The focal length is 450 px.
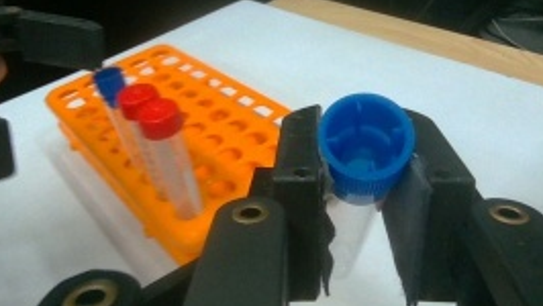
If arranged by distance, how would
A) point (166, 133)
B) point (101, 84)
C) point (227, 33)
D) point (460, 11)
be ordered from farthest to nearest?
point (460, 11) → point (227, 33) → point (101, 84) → point (166, 133)

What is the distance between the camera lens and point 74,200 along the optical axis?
0.358 metres

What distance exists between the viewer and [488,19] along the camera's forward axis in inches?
68.50

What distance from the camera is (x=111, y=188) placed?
349 millimetres

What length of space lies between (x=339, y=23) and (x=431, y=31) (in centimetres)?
12.2

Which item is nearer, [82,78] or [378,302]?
[378,302]

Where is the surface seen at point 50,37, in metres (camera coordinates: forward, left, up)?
(0.228, 0.110, 0.058)

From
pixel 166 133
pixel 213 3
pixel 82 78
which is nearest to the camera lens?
pixel 166 133

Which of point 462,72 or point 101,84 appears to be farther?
point 462,72

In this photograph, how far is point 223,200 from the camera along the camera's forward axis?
269mm

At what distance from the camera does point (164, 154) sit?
0.733ft

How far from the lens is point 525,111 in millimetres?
359

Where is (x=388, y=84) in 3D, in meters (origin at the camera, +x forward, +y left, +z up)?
(0.422, -0.115, 0.067)

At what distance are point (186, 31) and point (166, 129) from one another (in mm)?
409

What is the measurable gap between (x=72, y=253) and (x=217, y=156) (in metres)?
0.120

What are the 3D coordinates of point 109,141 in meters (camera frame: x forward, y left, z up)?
(0.334, 0.117, 0.009)

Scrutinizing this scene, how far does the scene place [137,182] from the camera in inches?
11.42

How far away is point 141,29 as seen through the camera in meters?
1.186

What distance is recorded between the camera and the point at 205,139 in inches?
12.51

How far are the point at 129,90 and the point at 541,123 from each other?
0.315 m

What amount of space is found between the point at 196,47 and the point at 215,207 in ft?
1.074

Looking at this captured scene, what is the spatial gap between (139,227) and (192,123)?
8.2 centimetres
